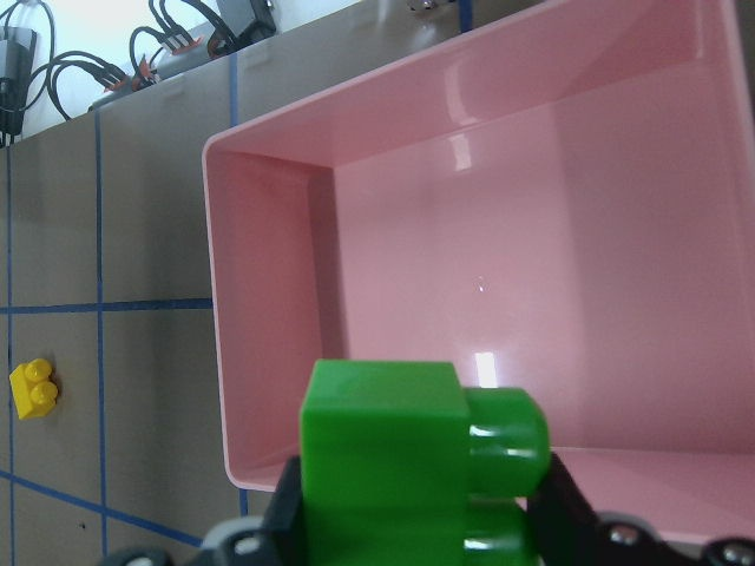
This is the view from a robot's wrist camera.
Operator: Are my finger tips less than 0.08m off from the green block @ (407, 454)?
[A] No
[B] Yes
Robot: B
